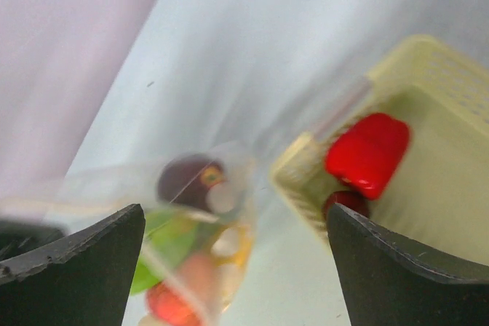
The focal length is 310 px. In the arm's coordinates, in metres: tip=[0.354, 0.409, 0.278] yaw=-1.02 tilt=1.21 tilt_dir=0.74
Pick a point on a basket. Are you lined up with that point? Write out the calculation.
Basket: pixel (463, 188)
Where the gripper would land if lowered vertically: (331, 242)
Offset right in the picture ≈ 0.140 m
Offset up in the picture ≈ 0.050 m
Picture right, in the arm's axes = (cos(yaw), sin(yaw)) = (cos(-1.02), sin(-1.02)) = (0.523, -0.852)
Picture up, in the arm's axes = (-sin(yaw), cos(yaw)) = (0.852, 0.523)
Move = offset right * picture right + offset up * picture up = 0.140 * (0.523, -0.852) + 0.050 * (0.852, 0.523) = (0.116, -0.093) m
Target = tip + move = (0.354, 0.409) + (0.116, -0.093) = (0.470, 0.316) m
Length of the move = sqrt(0.116^2 + (-0.093)^2) = 0.149 m
Lined up (within 0.02 m)? 0.149 >= 0.02, so no
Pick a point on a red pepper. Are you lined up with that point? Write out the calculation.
Red pepper: pixel (367, 151)
Where the gripper would land if lowered vertically: (331, 242)
Offset right in the picture ≈ 0.054 m
Offset up in the picture ≈ 0.083 m
Picture right, in the arm's axes = (cos(yaw), sin(yaw)) = (cos(-1.02), sin(-1.02)) = (0.523, -0.852)
Picture up, in the arm's axes = (-sin(yaw), cos(yaw)) = (0.852, 0.523)
Move = offset right * picture right + offset up * picture up = 0.054 * (0.523, -0.852) + 0.083 * (0.852, 0.523) = (0.099, -0.003) m
Target = tip + move = (0.354, 0.409) + (0.099, -0.003) = (0.453, 0.406) m
Length of the move = sqrt(0.099^2 + (-0.003)^2) = 0.099 m
Lined up (within 0.02 m)? 0.099 >= 0.02, so no
